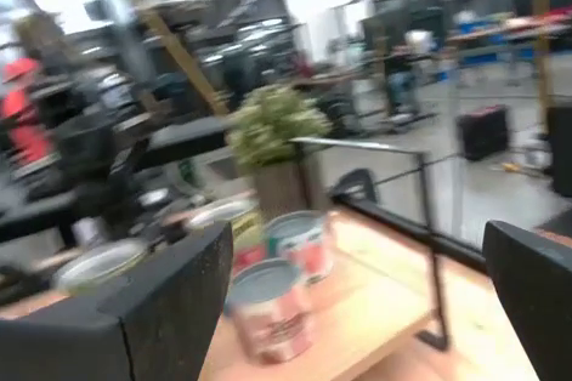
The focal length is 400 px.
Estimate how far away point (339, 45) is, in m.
5.026
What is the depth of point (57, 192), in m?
1.043
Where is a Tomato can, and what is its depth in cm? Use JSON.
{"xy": [270, 305], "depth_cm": 28.6}
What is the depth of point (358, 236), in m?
0.581
